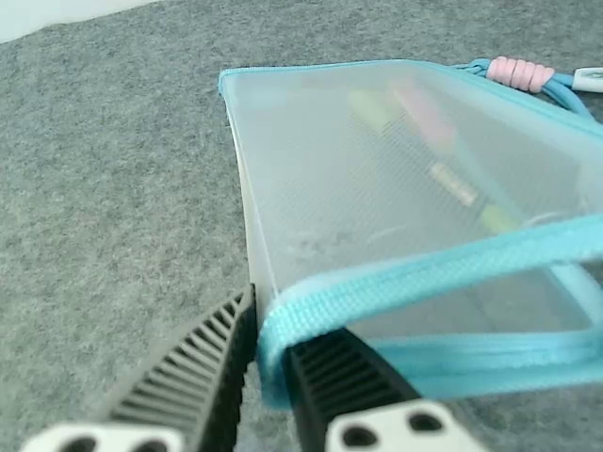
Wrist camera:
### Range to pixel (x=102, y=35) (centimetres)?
29.8 centimetres

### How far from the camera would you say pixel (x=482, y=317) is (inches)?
6.5 inches

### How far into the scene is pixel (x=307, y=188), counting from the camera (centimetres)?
18.2 centimetres

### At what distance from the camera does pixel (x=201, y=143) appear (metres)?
0.236 metres

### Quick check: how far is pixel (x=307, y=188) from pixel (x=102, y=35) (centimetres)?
21.8 centimetres

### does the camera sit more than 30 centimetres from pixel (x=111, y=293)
no

